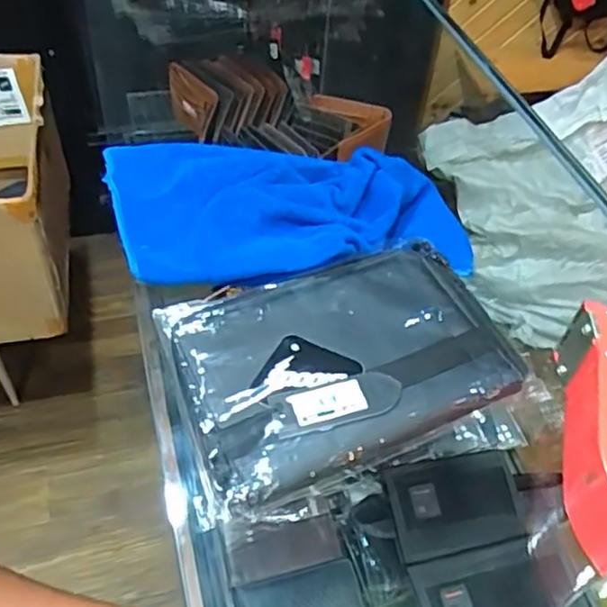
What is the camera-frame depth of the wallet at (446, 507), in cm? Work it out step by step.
Opposite edges: (393, 520), (517, 491)
Physical size parallel to the image plane ≈ 12.4 cm
Apparent size = sqrt((517 - 393)^2 + (520 - 491)^2) = 127 px
Focal length ≈ 670 px
Distance from the camera = focal length * physical size / apparent size = 670 * 12.4 / 127 = 65.4 cm
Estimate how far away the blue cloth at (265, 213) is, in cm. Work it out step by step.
Opposite edges: (115, 220), (459, 220)
Physical size parallel to the image plane ≈ 26.0 cm
Apparent size = 459 - 115 = 344 px
Distance from the camera = focal length * physical size / apparent size = 670 * 26.0 / 344 = 50.6 cm
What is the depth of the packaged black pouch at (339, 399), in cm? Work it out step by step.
Opposite edges: (190, 434), (510, 341)
Physical size parallel to the image plane ≈ 20.4 cm
Apparent size = sqrt((510 - 190)^2 + (434 - 341)^2) = 333 px
Distance from the camera = focal length * physical size / apparent size = 670 * 20.4 / 333 = 41.0 cm
